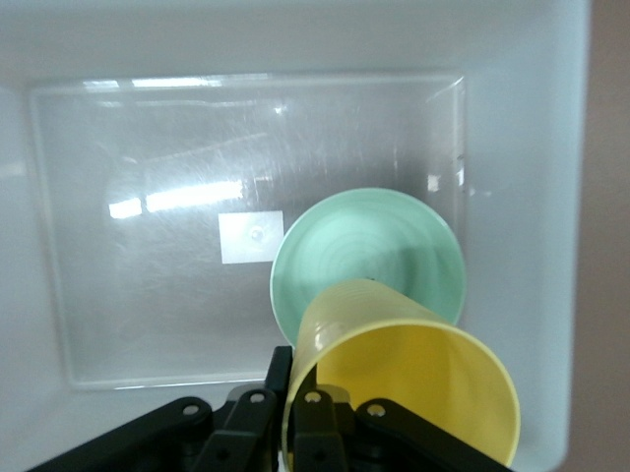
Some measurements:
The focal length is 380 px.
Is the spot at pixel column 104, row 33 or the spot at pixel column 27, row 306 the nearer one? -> the spot at pixel column 104, row 33
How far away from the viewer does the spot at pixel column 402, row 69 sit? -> 0.26 m
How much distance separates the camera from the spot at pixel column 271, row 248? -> 0.27 m
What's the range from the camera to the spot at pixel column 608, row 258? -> 0.29 m
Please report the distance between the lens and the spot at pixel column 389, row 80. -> 0.26 m
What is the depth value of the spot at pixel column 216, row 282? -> 0.27 m
